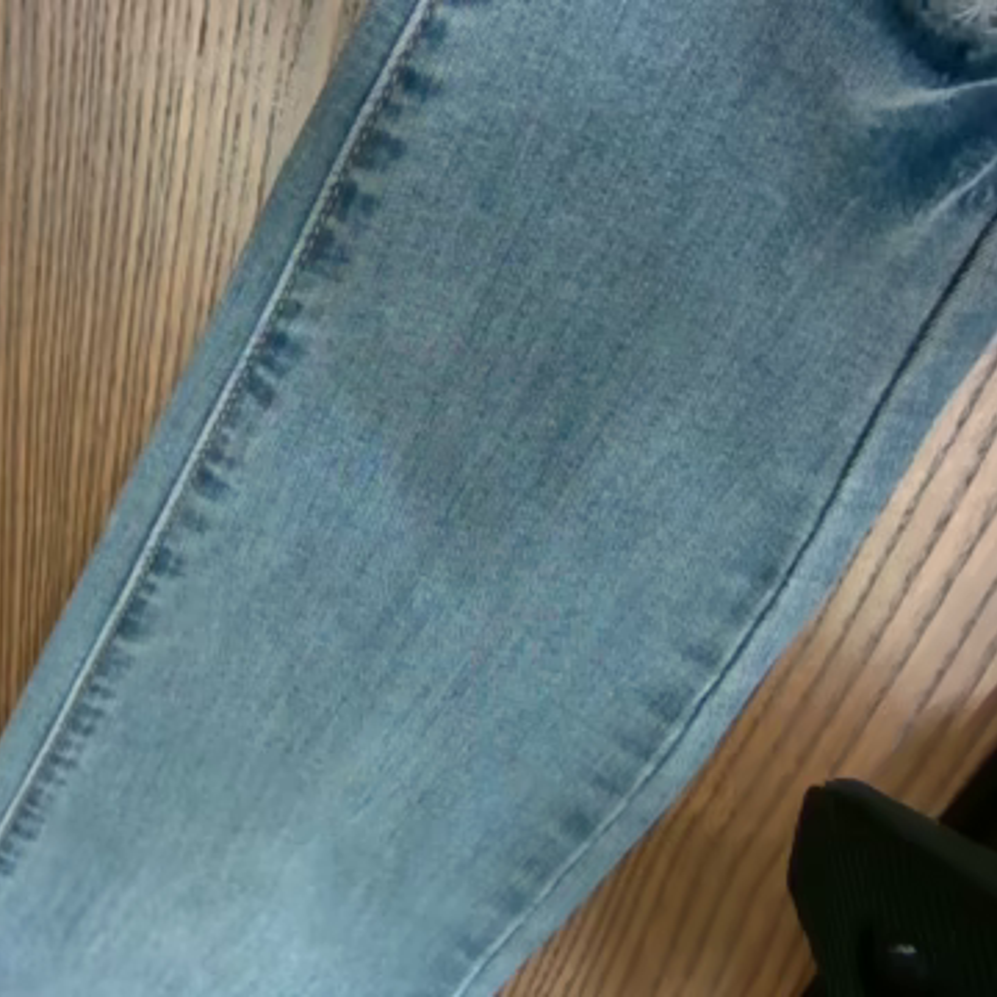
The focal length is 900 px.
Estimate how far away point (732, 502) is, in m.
0.201
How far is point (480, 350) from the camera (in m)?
0.193
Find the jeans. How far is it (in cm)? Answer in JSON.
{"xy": [663, 234], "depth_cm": 17.7}
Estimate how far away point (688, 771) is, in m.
0.234
